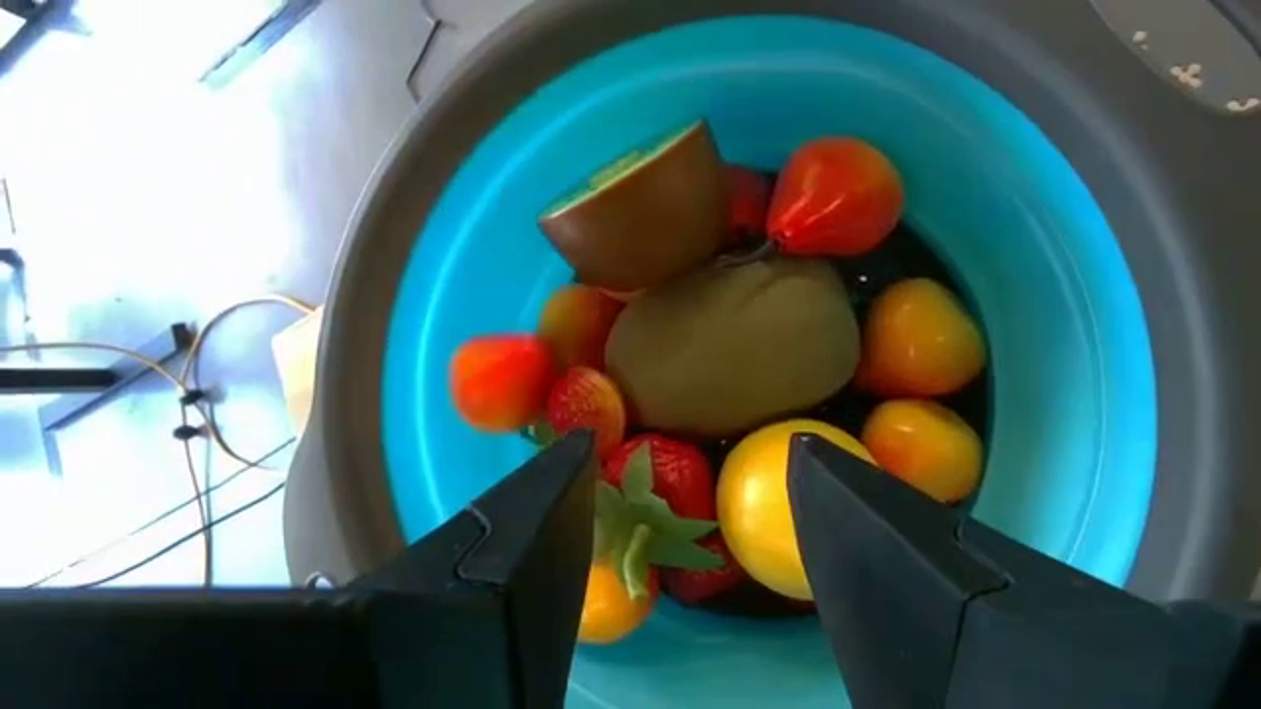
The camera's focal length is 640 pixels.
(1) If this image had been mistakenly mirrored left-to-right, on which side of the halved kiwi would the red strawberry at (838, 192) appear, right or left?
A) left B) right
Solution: A
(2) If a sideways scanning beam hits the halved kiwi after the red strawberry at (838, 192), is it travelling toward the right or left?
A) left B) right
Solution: A
